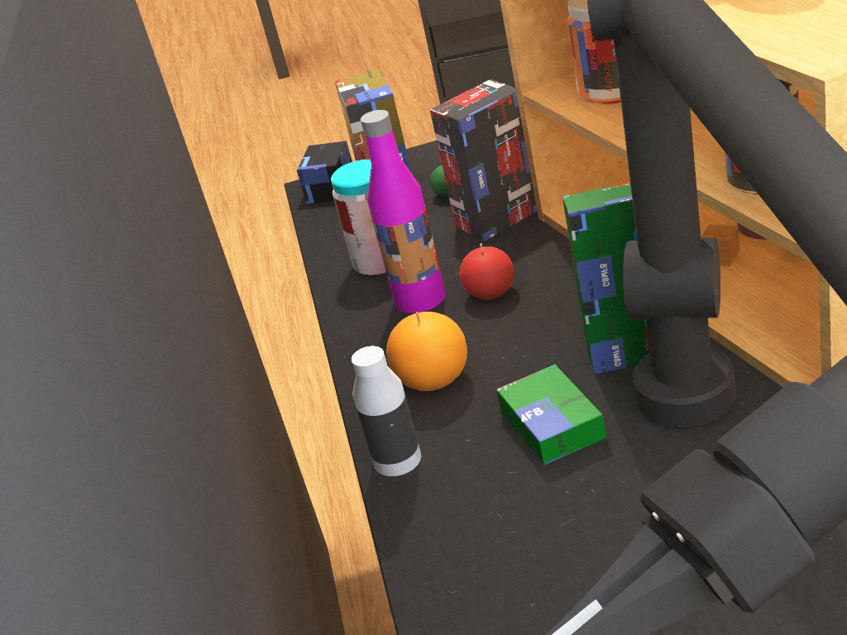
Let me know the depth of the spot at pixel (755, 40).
0.96 meters

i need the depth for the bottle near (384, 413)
1.08 meters

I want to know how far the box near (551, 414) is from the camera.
1.10 meters

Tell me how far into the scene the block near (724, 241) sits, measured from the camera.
1.25 meters

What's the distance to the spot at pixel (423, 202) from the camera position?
1.29 meters

